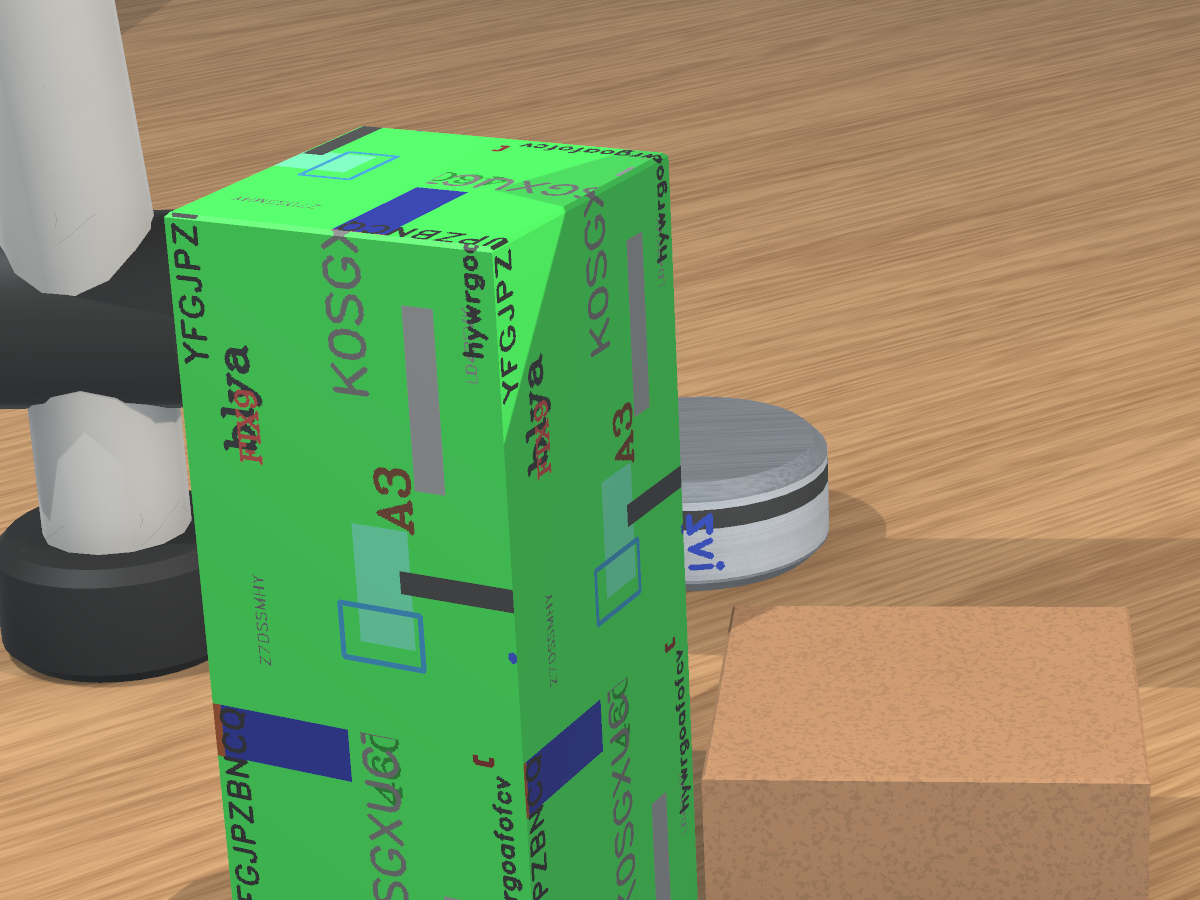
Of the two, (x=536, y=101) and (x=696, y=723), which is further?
(x=536, y=101)

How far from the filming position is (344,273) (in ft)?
1.719

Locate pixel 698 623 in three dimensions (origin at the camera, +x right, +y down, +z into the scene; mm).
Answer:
(29, 51, 881)

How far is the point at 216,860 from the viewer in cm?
75.6

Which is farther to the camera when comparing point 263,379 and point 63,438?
point 63,438

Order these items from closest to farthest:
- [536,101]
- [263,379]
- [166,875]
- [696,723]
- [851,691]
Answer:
[263,379] → [851,691] → [166,875] → [696,723] → [536,101]

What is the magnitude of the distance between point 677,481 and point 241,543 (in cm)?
8.7

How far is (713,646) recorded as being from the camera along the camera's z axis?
0.865 metres

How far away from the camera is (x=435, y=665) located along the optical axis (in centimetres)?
54.3

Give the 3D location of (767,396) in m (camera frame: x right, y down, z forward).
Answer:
(0.059, -0.019, 1.066)

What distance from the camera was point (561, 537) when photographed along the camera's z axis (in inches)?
21.39

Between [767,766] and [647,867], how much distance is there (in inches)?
3.13

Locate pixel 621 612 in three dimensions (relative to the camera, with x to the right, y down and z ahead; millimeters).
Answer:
(4, 31, 569)

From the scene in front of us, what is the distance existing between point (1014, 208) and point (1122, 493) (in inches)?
13.20

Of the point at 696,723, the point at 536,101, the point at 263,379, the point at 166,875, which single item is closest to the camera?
the point at 263,379

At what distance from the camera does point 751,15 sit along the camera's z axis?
1662mm

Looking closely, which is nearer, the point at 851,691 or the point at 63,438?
the point at 851,691

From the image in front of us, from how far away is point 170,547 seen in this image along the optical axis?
863mm

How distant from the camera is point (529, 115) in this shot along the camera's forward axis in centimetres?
147.0

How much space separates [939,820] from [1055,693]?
0.053 meters

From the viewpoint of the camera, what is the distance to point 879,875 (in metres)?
0.667

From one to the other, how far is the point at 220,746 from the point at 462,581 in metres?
0.071
